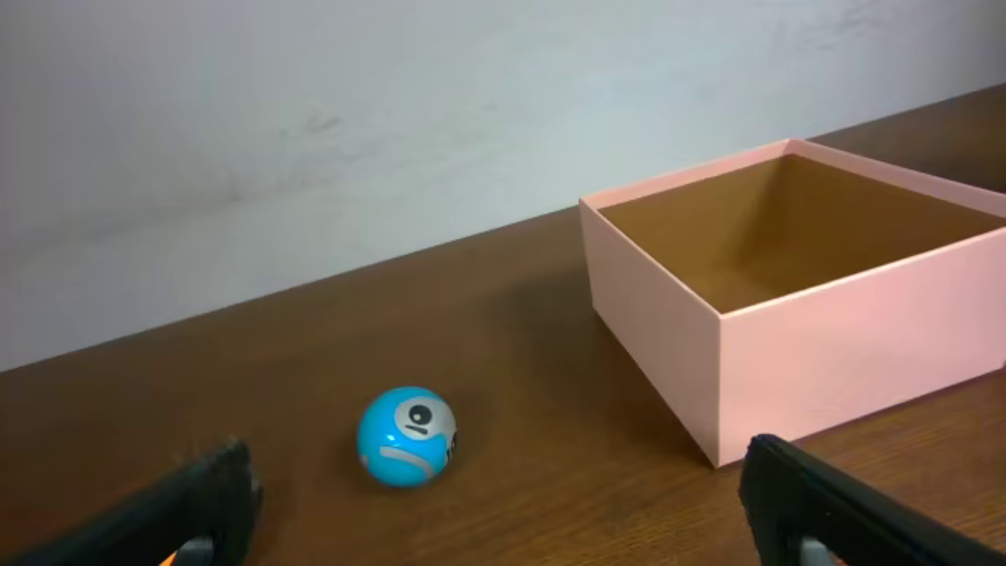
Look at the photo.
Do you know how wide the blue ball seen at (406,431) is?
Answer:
2.2 in
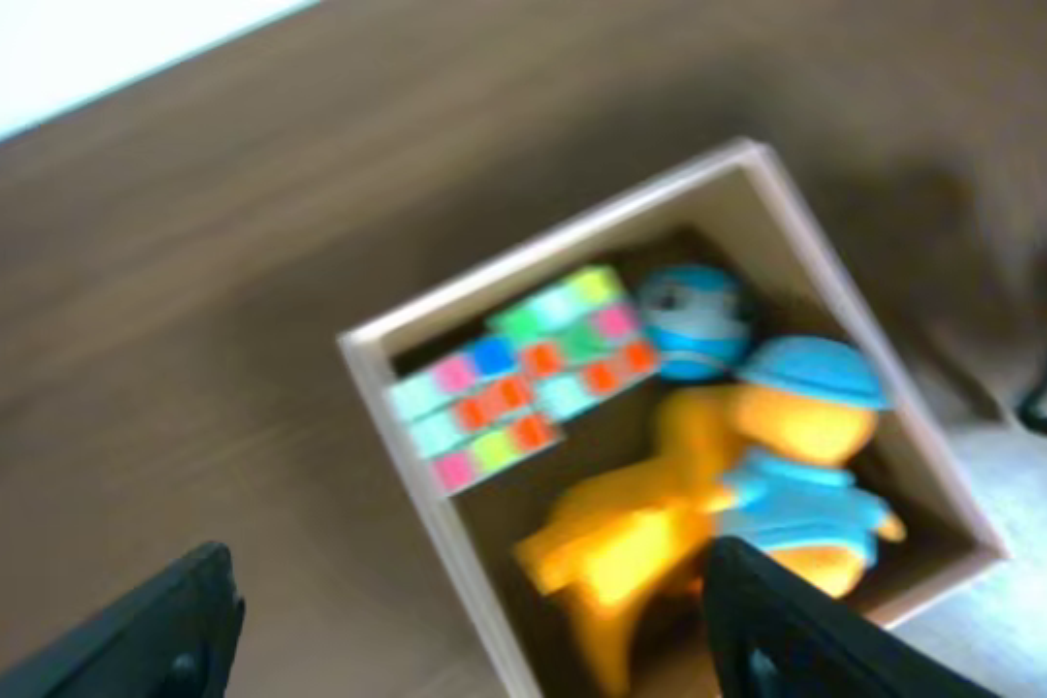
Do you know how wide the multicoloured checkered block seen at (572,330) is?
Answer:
2.3 in
